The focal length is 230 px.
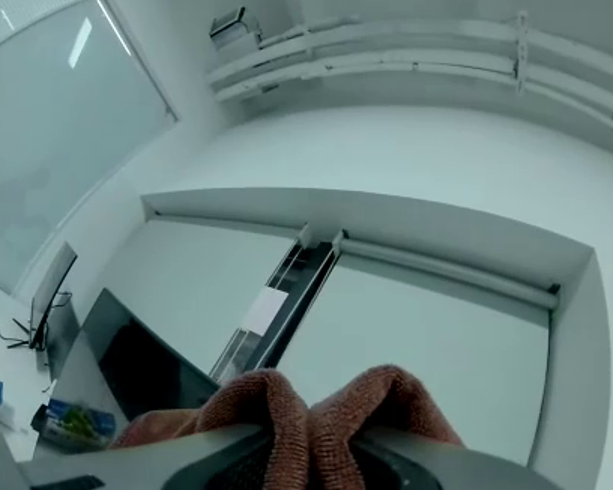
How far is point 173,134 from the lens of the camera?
160.0 cm

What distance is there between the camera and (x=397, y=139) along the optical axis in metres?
0.887

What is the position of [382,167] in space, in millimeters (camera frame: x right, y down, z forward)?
(243, -259, 733)

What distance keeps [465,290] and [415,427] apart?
0.655 metres

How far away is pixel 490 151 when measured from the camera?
2.300ft

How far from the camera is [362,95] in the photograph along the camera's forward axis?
4.961ft

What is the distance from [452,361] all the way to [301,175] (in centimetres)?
75.0

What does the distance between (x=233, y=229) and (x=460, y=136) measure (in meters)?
1.032

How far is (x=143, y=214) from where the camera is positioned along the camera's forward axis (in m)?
1.465

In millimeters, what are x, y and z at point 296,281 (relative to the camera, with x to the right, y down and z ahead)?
(-35, 127, 788)

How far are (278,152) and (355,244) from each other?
24.00 inches

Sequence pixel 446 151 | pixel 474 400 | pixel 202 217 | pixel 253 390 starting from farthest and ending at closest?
pixel 202 217 → pixel 446 151 → pixel 474 400 → pixel 253 390

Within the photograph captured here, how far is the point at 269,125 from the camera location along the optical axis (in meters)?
1.555

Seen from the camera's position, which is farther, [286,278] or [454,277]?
[286,278]

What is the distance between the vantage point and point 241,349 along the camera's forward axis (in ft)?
1.978

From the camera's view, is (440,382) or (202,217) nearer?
(440,382)

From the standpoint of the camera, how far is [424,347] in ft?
1.614

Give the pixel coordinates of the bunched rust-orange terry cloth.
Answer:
(308,454)
